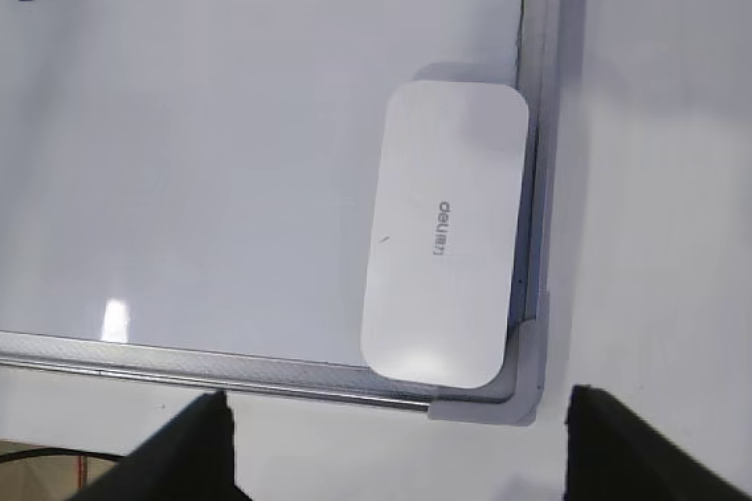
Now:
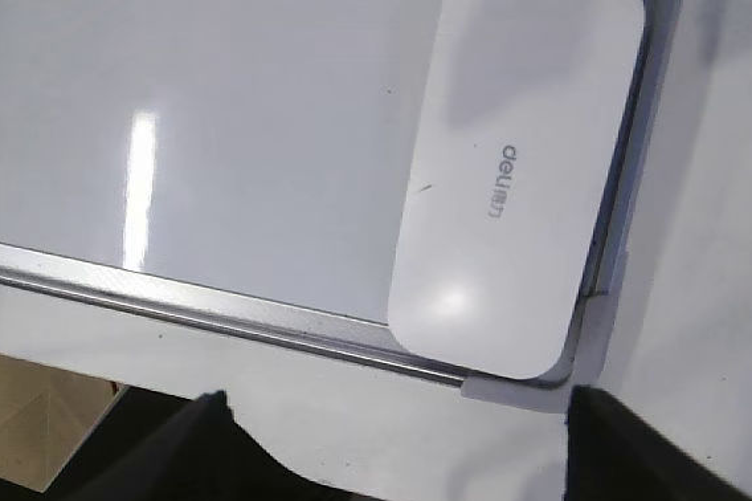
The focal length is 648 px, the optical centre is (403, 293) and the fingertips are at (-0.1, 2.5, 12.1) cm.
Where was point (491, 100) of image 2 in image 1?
[426, 170]
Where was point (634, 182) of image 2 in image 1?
[544, 236]
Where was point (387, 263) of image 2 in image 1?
[358, 315]
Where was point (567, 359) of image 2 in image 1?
[510, 377]
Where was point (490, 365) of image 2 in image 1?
[447, 377]
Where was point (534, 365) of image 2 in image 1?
[483, 371]
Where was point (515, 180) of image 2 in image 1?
[451, 226]
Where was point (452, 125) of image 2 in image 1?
[398, 189]
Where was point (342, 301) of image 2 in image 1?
[322, 351]
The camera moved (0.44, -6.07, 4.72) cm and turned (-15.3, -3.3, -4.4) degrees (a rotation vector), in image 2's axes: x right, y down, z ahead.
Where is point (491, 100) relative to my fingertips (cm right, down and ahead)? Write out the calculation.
Match in image 1: (426, 170)
Lens distortion: small
Without the rotation = (426, 170) rotated by (15.3, 3.3, 4.4) degrees = (485, -21)
Shift in y = -21 - 100 = -121 px
Pixels from centre = -21 - 293 = -314 px
Depth = (focal length * move down - pixels from centre * move ahead) / shift = (648 * (-6.07) - (-314) * 4.72) / (-121) = (-3933.36 - (-1482.08)) / (-121) = -2451.28 / (-121) = 20.3 cm
Right of the camera = (x - centre x) * depth / focal length = (491 - 403) * 20.3 / 648 = 2.8 cm
Down from the camera = (y - centre y) * depth / focal length = (100 - 293) * 20.3 / 648 = -6.0 cm
From the fingertips = (right, down, depth) - fingertips = (2.8, -6.0, 20.3) - (-0.1, 2.5, 12.1) = (2.9, -8.5, 8.2) cm
Between the fingers? no
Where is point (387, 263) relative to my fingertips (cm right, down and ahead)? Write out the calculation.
Match in image 1: (358, 315)
Lens distortion: small
Without the rotation = (358, 315) rotated by (15.3, 3.3, 4.4) degrees = (400, 137)
Shift in y = 137 - 263 = -126 px
Pixels from centre = 137 - 293 = -156 px
Depth = (focal length * move down - pixels from centre * move ahead) / shift = (648 * (-6.07) - (-156) * 4.72) / (-126) = (-3933.36 - (-736.32)) / (-126) = -3197.04 / (-126) = 25.4 cm
Right of the camera = (x - centre x) * depth / focal length = (387 - 403) * 25.4 / 648 = -0.6 cm
Down from the camera = (y - centre y) * depth / focal length = (263 - 293) * 25.4 / 648 = -1.2 cm
From the fingertips = (right, down, depth) - fingertips = (-0.6, -1.2, 25.4) - (-0.1, 2.5, 12.1) = (-0.5, -3.7, 13.3) cm
Between the fingers? no
